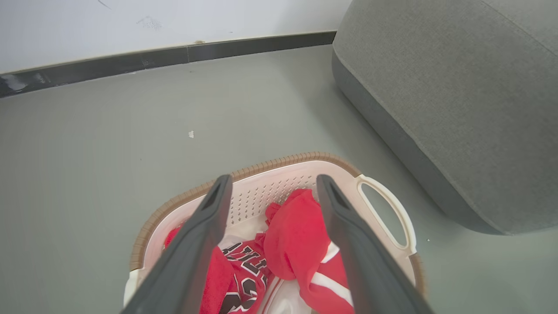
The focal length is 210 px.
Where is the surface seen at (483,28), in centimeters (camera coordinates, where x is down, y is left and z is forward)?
(-17.6, -29.2, 28.8)

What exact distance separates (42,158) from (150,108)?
0.205m

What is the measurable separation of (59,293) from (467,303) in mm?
677

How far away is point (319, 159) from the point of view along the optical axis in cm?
28.5

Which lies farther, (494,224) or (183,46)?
(183,46)

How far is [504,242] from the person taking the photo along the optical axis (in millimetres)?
468

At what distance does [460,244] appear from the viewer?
442 mm

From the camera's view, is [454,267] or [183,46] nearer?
[454,267]

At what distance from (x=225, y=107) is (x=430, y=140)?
431 millimetres

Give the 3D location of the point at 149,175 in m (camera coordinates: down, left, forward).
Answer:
(0.044, 0.234, 0.381)

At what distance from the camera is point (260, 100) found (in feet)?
1.777

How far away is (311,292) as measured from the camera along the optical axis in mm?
212

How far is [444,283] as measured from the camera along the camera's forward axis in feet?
1.286

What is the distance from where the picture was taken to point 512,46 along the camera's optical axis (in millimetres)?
268

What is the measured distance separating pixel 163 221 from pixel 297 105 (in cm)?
43.0

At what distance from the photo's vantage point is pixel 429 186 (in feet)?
1.446

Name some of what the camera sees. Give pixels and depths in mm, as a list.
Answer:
- skirting (174, 55): 528 mm

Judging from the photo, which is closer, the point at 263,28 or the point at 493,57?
the point at 493,57
